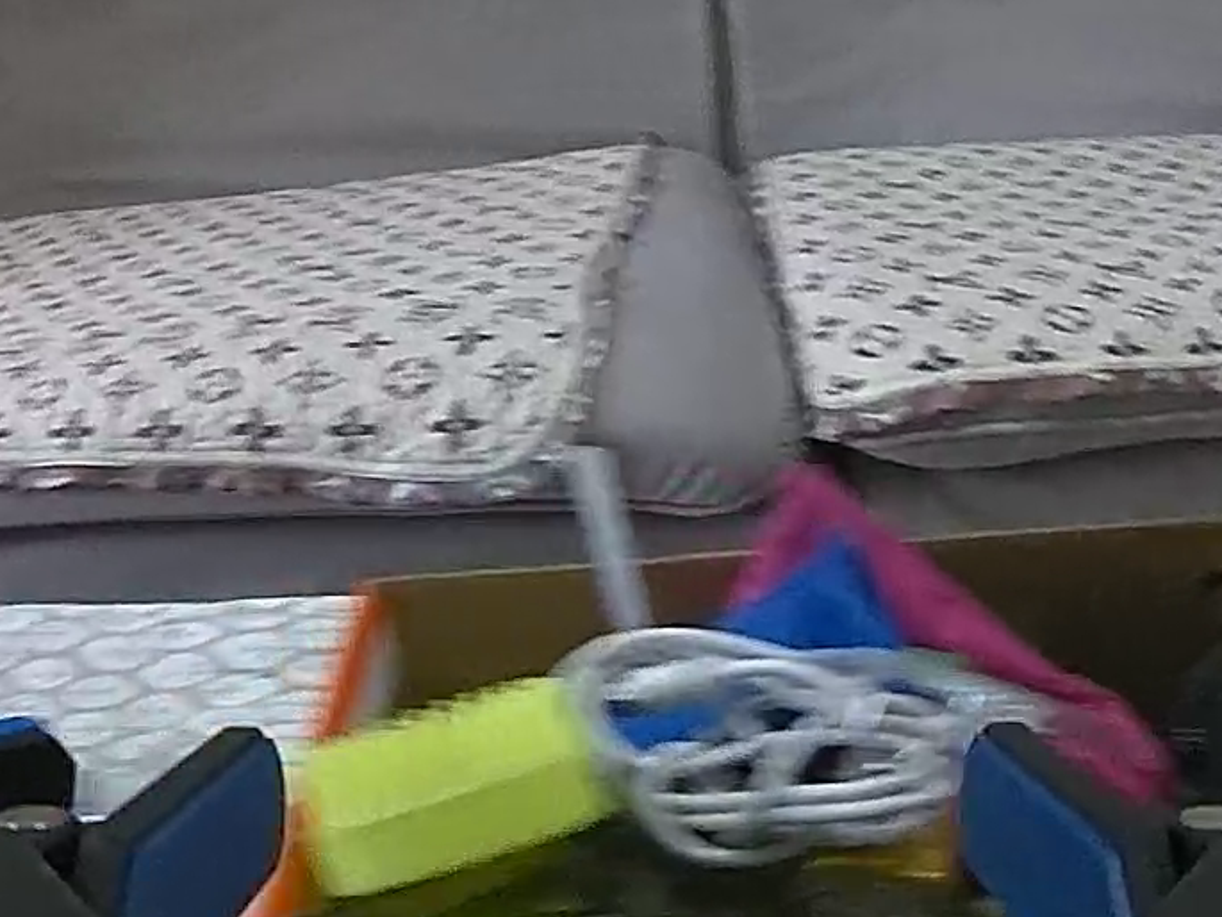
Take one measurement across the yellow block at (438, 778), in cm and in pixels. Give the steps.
Actual size ≈ 3.1 cm
Edge pixels: (418, 711), (467, 870)
Size in the image = √((467 - 418)² + (870 - 711)²) = 166 px
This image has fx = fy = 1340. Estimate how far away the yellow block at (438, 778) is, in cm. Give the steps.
Distance = focal length · actual size / size in the image = 1340 · 3.1 / 166 = 25.0 cm
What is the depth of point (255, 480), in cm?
88.3
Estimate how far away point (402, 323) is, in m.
0.95
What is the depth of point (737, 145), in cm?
153.4
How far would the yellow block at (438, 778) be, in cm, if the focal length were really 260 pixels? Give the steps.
Distance = focal length · actual size / size in the image = 260 · 3.1 / 166 = 4.9 cm
